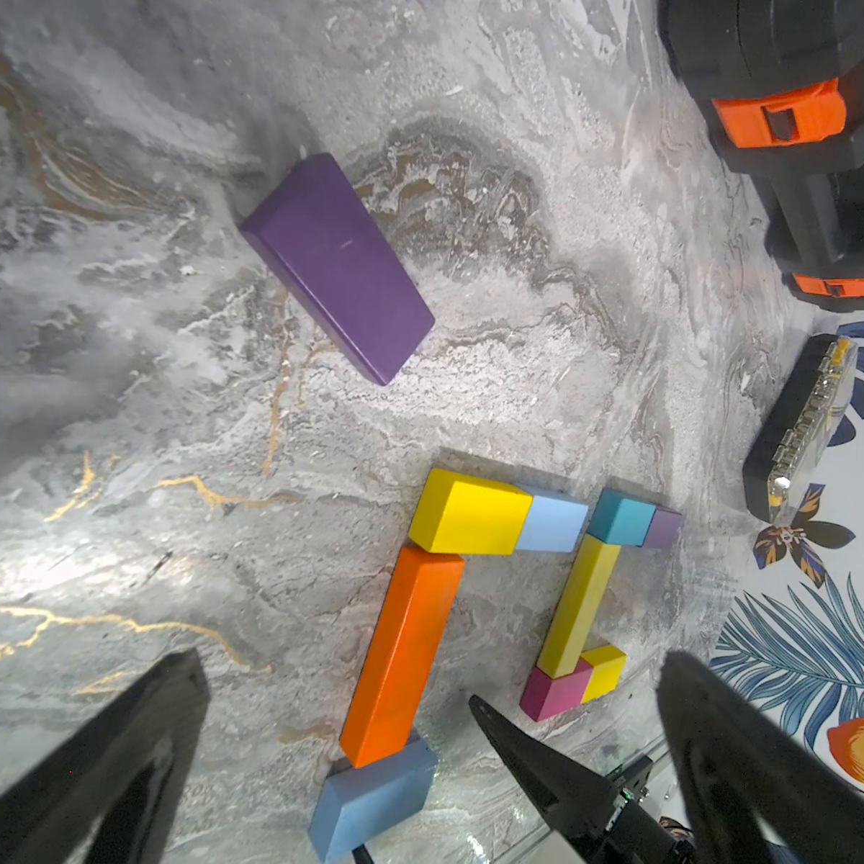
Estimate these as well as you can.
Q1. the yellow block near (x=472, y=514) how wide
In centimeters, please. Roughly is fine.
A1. 3

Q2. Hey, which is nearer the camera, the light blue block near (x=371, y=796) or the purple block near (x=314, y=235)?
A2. purple block

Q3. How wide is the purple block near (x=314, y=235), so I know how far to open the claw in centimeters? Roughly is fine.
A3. 3

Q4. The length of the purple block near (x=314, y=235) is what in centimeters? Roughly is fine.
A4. 6

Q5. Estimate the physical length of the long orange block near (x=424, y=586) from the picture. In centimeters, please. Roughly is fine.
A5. 9

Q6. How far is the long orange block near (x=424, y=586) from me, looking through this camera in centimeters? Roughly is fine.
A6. 20

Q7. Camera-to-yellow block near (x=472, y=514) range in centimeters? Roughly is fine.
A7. 21

